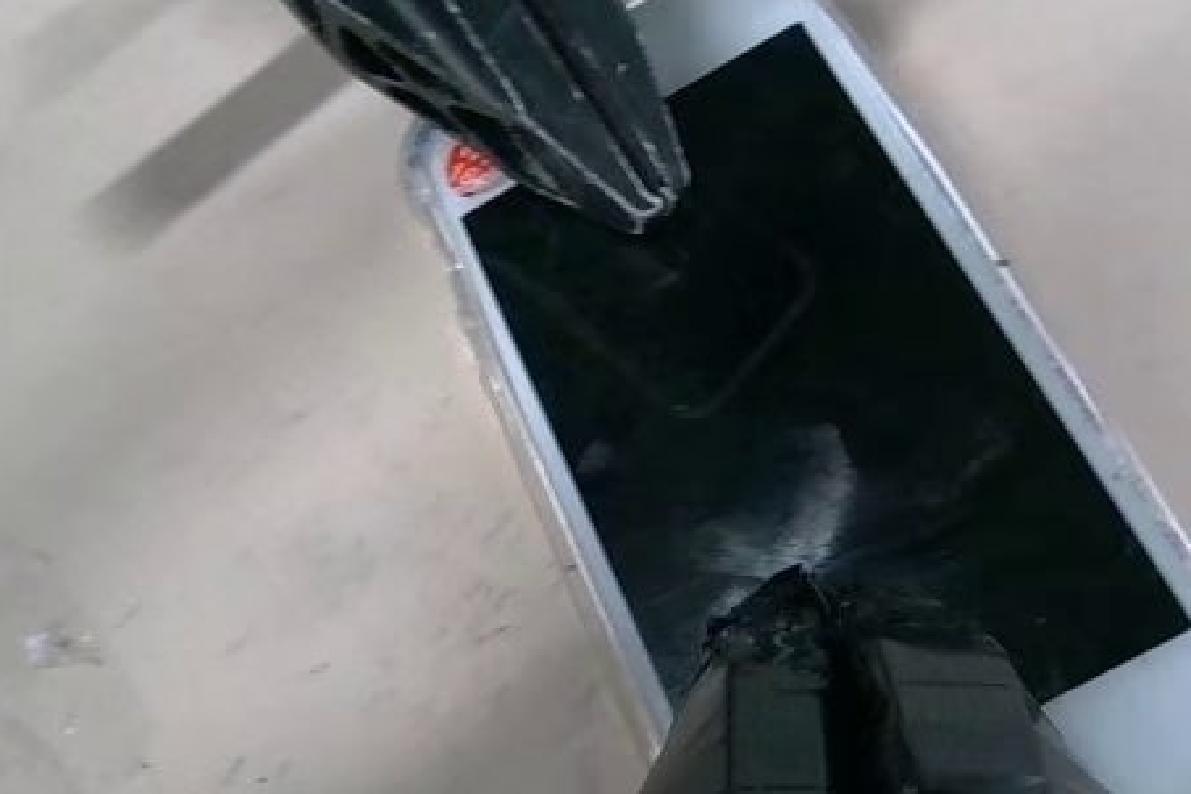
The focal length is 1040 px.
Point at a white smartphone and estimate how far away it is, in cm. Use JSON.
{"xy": [803, 374], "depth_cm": 11.5}
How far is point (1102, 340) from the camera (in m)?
0.11
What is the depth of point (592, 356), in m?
0.12
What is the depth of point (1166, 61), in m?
0.12
